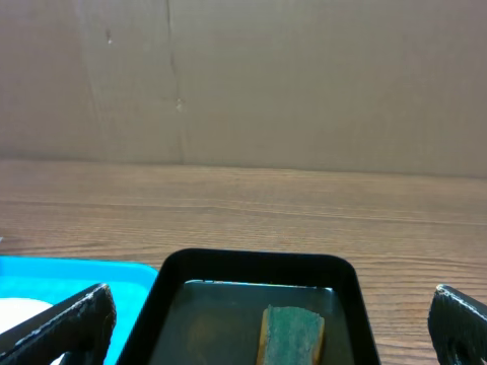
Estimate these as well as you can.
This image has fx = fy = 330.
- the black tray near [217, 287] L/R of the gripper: Left.
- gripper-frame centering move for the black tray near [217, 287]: Left: 5.6 centimetres, down: 17.3 centimetres.
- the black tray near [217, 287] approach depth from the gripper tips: 19.5 centimetres.
